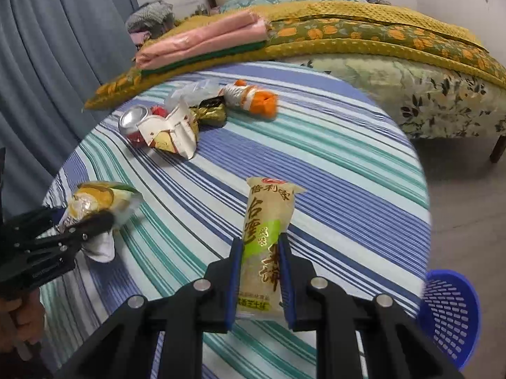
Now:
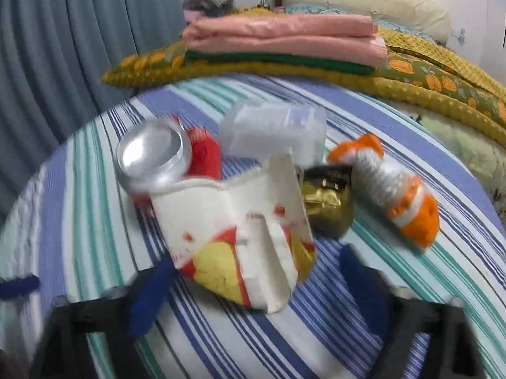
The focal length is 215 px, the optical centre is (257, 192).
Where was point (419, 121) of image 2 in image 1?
[310, 64]
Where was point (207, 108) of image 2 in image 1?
[161, 100]
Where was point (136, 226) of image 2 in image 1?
[131, 156]
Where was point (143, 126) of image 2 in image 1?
[128, 110]
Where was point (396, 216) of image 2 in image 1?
[243, 106]
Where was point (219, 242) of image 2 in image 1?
[163, 132]
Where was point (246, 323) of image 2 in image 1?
[180, 166]
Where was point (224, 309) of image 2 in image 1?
[171, 164]
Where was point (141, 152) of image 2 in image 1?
[131, 118]
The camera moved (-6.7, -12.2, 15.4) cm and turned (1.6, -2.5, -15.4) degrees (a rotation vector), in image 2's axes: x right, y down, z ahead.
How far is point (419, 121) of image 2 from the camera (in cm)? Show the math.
Match in image 1: (310, 64)
Lens distortion: too large to triangulate
Depth ≈ 28.7 cm
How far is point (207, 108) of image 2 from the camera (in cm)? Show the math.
Match in image 1: (161, 100)
Lens distortion: too large to triangulate
Depth ≈ 25.7 cm
